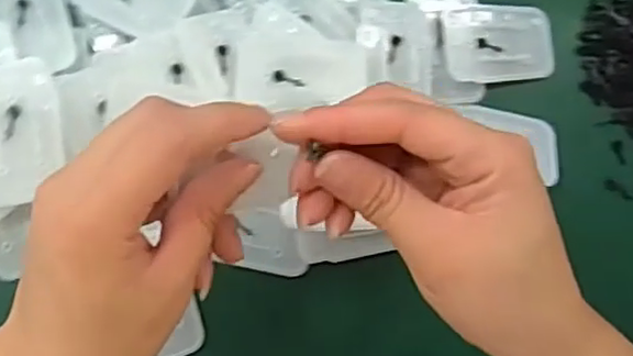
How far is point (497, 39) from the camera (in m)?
0.41
